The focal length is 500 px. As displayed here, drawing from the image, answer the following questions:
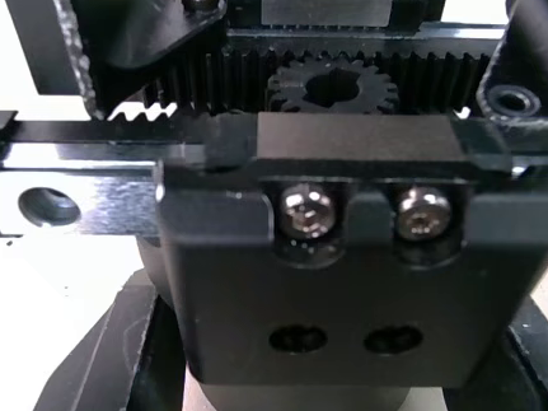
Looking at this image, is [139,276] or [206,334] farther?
[139,276]

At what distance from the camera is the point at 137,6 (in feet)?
0.203

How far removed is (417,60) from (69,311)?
0.091 meters

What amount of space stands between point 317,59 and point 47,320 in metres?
0.084

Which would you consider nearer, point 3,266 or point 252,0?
point 252,0

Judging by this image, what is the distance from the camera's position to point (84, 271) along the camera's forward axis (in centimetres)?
12.0

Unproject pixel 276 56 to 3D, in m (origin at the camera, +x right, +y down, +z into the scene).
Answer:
(0.000, -0.020, 0.069)

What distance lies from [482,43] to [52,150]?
56 millimetres

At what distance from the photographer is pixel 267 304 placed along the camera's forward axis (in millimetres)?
50

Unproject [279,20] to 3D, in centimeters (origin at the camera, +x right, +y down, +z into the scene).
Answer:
(0.1, -2.6, 7.1)

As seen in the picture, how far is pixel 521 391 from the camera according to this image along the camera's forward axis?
61mm

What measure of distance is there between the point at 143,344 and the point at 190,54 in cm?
3.8

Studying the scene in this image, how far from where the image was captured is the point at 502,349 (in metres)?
0.065

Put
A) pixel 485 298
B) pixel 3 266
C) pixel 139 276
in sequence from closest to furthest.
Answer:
pixel 485 298, pixel 139 276, pixel 3 266

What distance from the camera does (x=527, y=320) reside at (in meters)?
0.068

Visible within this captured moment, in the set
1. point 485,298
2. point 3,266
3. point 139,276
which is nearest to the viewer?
point 485,298

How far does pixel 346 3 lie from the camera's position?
70 mm

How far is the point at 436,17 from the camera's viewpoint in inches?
3.00

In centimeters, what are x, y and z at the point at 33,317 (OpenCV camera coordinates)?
(-5.5, 2.6, 11.0)

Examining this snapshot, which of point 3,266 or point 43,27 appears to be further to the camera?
point 3,266

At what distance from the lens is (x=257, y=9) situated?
2.78 inches
